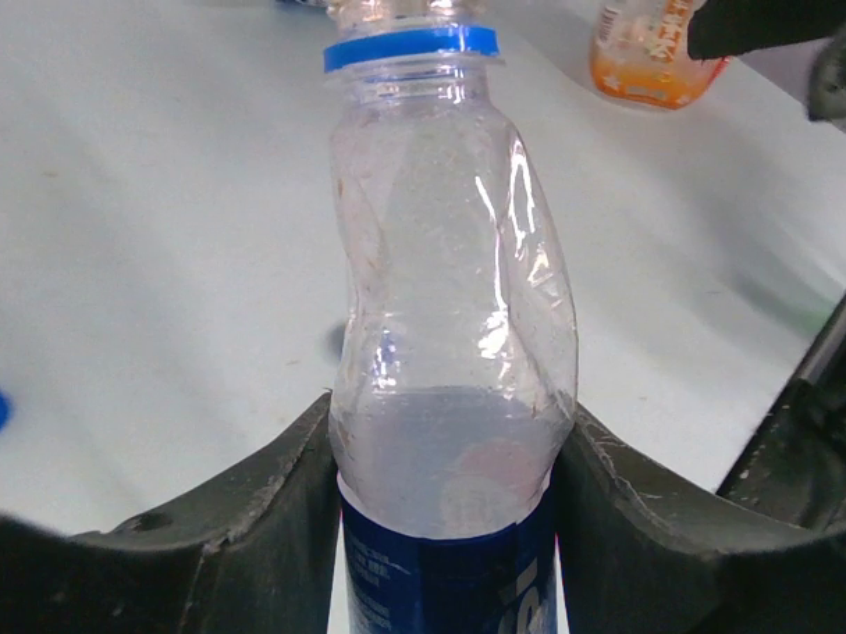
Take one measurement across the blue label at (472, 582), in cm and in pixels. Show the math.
True size ≈ 3.8 cm
Endpoints: (349, 587), (554, 580)
Size in the image = √((554 − 349)² + (587 − 580)²) = 205 px
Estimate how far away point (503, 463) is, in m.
0.10
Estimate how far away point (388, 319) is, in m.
0.09
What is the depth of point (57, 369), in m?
0.33
